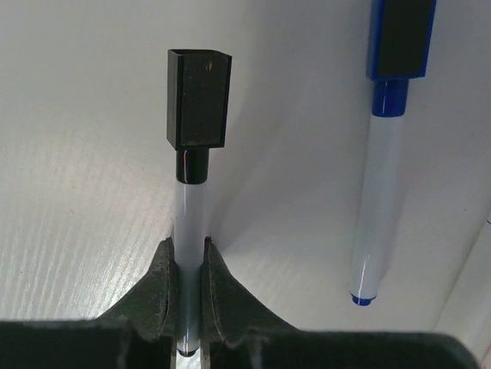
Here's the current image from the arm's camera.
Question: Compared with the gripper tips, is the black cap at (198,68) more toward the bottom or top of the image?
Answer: top

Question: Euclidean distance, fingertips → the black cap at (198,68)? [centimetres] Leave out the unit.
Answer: 8.1

